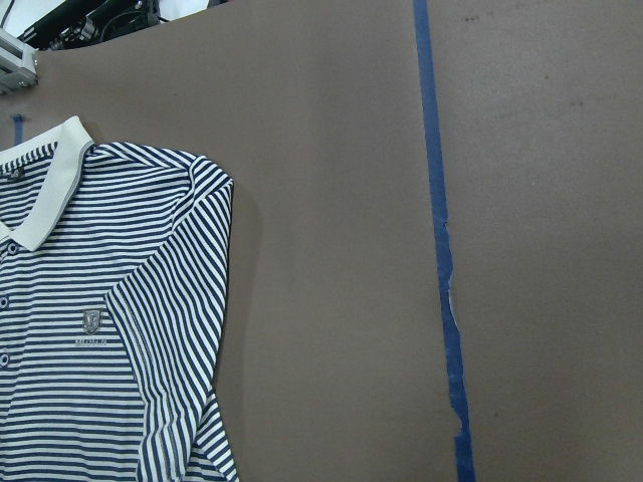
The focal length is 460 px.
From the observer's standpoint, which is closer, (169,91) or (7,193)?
(169,91)

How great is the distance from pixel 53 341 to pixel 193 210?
17.0 cm

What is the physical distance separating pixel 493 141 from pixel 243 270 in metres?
0.199

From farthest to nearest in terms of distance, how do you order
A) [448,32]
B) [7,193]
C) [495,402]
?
1. [7,193]
2. [448,32]
3. [495,402]

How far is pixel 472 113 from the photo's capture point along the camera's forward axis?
0.316m

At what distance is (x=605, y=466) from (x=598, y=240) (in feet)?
0.411

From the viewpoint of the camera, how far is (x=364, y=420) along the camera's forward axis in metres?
0.297

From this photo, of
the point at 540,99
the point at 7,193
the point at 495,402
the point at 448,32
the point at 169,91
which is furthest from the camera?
the point at 7,193

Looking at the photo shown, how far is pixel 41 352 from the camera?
0.391 m

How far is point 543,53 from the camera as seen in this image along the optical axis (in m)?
0.309

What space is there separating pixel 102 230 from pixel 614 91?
39.3 centimetres

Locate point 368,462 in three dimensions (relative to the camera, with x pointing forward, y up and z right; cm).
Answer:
(29.1, -14.0, 2.8)

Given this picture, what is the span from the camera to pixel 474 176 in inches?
12.07

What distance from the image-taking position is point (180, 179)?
0.379 m

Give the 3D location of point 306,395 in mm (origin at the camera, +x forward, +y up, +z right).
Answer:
(313, -105, -11)

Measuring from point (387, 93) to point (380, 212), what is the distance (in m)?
0.090

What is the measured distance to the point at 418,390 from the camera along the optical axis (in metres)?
0.290

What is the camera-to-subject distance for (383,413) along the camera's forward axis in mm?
294

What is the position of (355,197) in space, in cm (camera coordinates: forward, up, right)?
(33.2, 3.0, 2.3)

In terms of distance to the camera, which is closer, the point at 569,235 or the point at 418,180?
the point at 569,235

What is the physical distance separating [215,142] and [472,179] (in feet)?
0.678

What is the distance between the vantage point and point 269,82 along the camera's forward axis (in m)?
0.377

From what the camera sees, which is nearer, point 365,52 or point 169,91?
point 365,52
